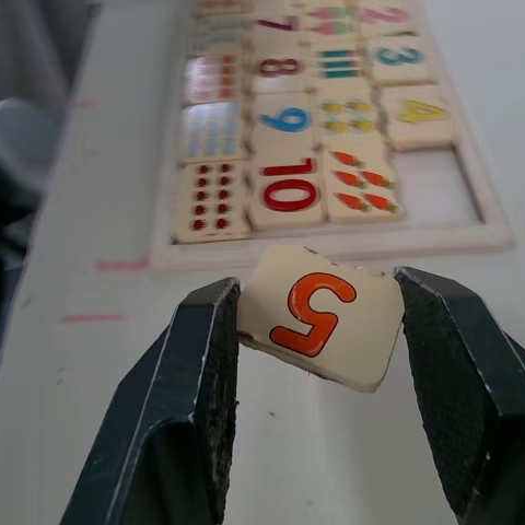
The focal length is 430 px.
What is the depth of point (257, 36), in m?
0.216
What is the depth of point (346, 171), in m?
0.167
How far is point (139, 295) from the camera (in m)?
0.150
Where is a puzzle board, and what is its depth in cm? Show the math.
Location: (317, 133)
Edges: (165, 133), (471, 133)
Size in the image = 471 - 165 = 306 px
Physical size: about 13.0 cm
Depth = focal length * physical size / size in the image = 430 * 13.0 / 306 = 18.3 cm
